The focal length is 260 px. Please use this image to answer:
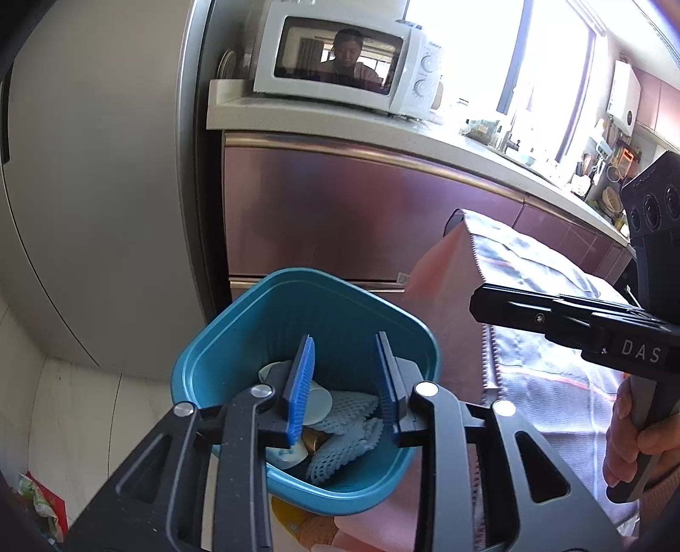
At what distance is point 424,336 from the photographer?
0.235 meters

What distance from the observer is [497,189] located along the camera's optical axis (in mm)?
514

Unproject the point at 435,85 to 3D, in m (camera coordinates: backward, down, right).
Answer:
(-0.518, -0.491, 0.239)

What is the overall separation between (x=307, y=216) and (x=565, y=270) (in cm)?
47.5

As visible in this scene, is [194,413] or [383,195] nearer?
[194,413]

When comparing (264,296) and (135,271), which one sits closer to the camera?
(264,296)

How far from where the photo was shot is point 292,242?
0.520 m

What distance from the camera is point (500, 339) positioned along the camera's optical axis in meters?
0.178

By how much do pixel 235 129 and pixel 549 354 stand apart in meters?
0.506

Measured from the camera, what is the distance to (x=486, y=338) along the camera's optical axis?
0.185 meters

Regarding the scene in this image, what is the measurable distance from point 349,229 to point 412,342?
0.324m

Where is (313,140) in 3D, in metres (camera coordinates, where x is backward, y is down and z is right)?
(-0.390, -0.220, -0.052)

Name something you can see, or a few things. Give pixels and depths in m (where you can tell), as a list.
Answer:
- white microwave (340, 59): 0.443 m
- grey fridge (106, 169)
- teal bin (298, 275): 0.263 m
- pinkish cabinet (340, 213): 0.492 m
- pale cup (318, 403): 0.280 m
- patterned cloth (551, 275): 0.274 m

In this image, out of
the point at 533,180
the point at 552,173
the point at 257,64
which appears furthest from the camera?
the point at 552,173

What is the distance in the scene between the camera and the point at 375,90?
498 millimetres

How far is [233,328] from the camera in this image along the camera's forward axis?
0.219m

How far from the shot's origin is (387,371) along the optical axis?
91 millimetres

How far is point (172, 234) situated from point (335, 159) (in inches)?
11.89
